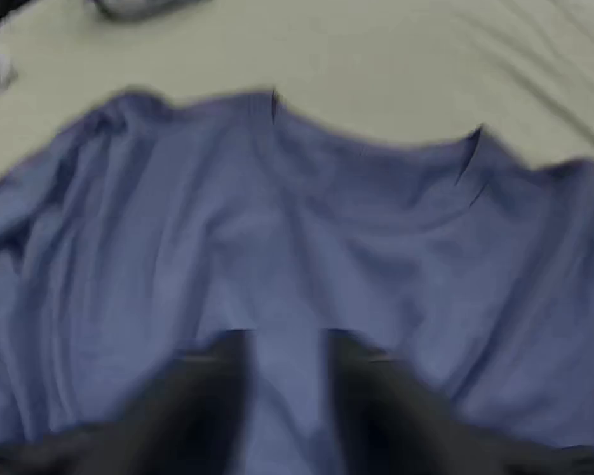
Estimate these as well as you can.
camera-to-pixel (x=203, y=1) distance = 44.2 cm
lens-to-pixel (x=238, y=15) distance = 41.1 cm
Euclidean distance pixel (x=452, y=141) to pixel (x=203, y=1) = 41.4 cm
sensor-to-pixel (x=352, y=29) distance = 39.0 cm
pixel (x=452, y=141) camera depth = 28.5 cm
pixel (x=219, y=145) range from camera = 28.4 cm
